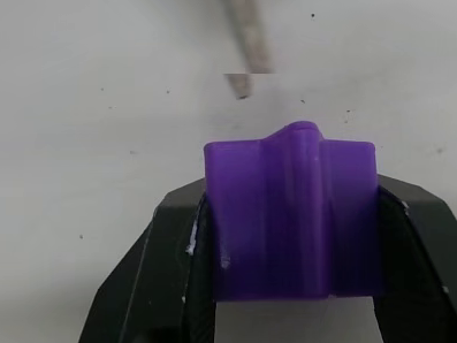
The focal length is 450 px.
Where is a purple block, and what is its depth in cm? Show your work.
Position in the image: (291, 213)
Edges: (288, 124), (298, 300)
Size in the image = √((298 − 288)² + (300 − 124)²) = 176 px
True size ≈ 3.0 cm
Distance from the camera = focal length × true size / size in the image = 450 × 3.0 / 176 = 7.7 cm
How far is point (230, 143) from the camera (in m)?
0.084
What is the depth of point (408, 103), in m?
0.108
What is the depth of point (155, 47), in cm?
11.1
